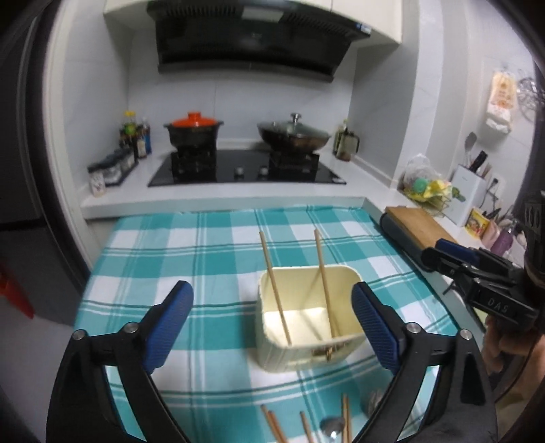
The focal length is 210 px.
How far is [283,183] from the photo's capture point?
2.393 feet

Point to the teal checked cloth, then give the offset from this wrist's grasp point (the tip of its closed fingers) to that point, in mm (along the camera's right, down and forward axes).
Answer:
(176, 259), offset (-220, 44, 325)

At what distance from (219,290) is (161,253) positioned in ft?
0.60

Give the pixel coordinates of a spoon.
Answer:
(332, 427)

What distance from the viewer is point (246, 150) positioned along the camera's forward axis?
1.03m

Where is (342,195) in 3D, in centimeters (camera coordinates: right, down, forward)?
(25.4, -10.7, 71.0)

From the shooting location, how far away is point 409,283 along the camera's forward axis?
0.46m

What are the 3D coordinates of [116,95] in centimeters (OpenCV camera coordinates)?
(-70.0, -58.9, 62.2)

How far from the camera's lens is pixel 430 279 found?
0.43 meters

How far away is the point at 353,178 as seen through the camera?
2.873 feet

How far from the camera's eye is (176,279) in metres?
0.41

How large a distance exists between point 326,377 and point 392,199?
0.72m

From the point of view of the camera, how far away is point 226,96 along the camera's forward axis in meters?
0.91

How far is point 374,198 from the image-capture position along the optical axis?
728 millimetres

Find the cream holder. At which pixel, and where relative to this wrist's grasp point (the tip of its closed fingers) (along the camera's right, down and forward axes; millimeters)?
[308,318], offset (72, 142, 237)

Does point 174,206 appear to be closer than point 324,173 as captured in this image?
Yes

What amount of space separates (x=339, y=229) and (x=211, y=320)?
0.46m

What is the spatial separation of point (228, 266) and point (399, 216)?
0.53 meters

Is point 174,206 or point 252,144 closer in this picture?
point 174,206

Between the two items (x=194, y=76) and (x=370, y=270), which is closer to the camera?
(x=370, y=270)
